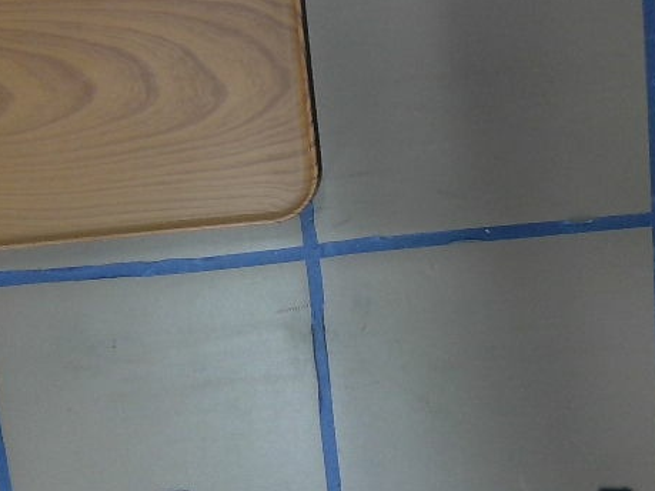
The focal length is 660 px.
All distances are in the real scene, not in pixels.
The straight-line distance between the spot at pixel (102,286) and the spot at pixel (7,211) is 8.3 cm.
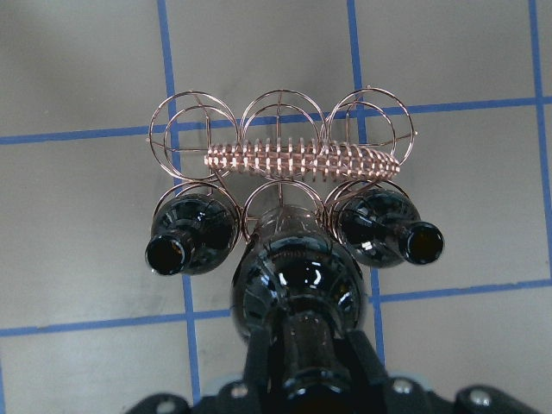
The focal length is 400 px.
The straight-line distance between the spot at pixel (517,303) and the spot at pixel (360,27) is 40.7 cm.
